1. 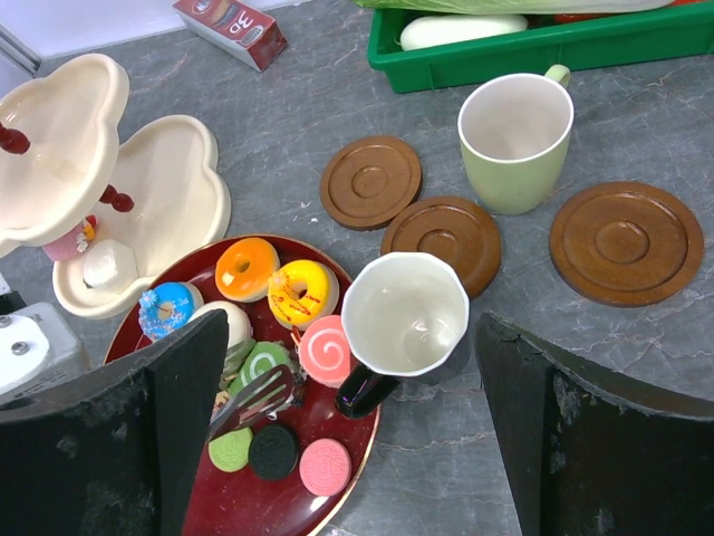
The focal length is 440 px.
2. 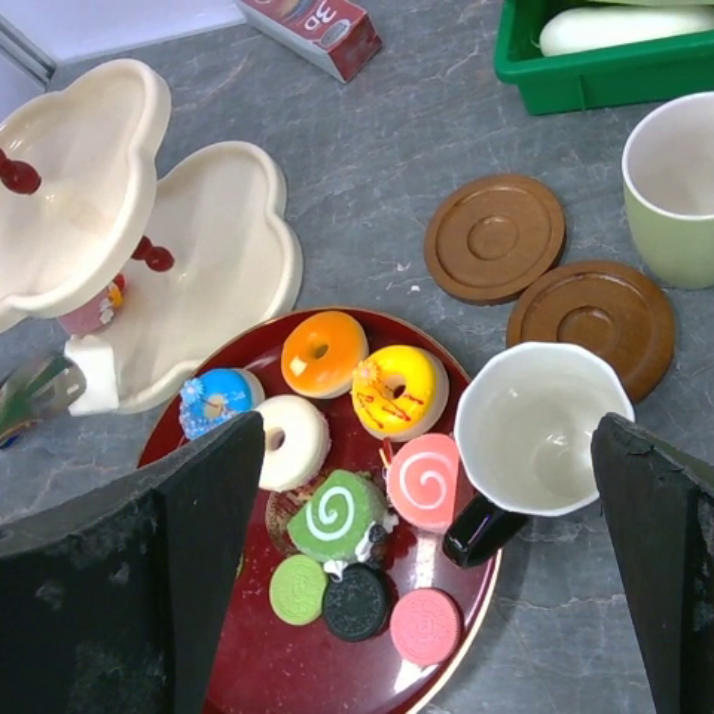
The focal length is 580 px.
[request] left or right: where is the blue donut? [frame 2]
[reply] Left
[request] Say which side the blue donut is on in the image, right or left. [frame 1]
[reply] Left
